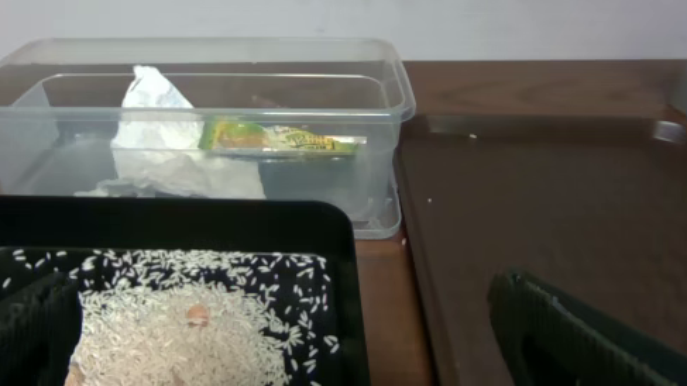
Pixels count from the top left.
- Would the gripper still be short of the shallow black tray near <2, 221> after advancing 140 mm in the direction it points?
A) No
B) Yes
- B
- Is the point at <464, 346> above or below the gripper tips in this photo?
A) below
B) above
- A
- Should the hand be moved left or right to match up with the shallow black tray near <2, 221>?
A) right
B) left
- B
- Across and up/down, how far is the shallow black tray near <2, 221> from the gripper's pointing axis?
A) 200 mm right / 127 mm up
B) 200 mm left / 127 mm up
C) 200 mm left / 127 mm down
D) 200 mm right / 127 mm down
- C
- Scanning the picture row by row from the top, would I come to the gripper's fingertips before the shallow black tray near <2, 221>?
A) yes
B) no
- B
